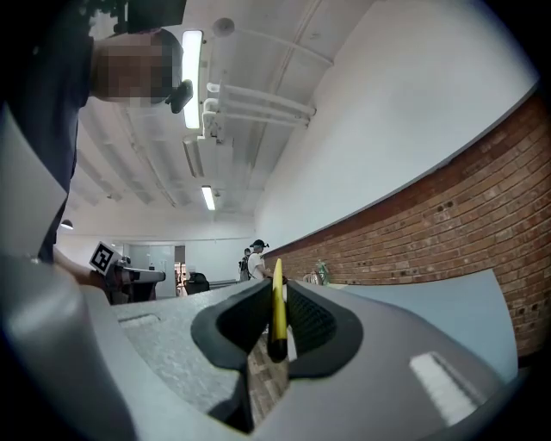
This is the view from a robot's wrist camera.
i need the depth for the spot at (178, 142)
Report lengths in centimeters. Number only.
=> 189
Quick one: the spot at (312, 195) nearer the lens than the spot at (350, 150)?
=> Nope
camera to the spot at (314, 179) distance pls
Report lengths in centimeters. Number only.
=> 147
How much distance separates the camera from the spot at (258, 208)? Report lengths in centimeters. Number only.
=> 410
